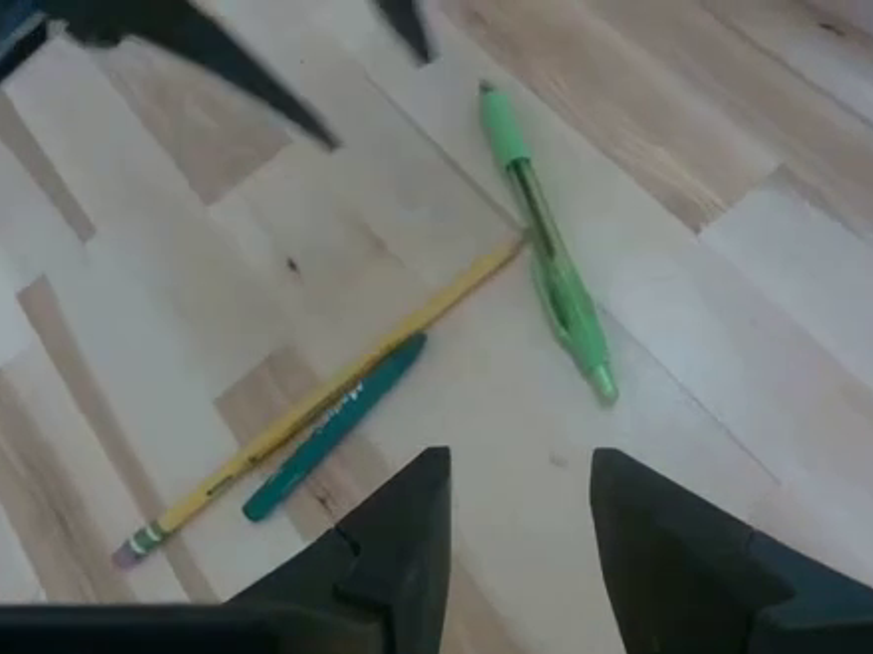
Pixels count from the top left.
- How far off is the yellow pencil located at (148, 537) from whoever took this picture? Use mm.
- 233 mm
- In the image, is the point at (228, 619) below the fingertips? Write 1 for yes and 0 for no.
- 1
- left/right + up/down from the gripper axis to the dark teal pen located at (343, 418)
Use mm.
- 53 mm to the left and 45 mm down
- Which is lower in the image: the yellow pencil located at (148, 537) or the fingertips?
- the yellow pencil located at (148, 537)
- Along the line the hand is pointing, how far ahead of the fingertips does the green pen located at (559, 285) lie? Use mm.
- 137 mm
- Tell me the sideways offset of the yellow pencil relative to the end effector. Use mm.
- 124 mm to the left
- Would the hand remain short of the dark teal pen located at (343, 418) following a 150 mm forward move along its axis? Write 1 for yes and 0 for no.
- 0
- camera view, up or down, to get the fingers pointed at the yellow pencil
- down
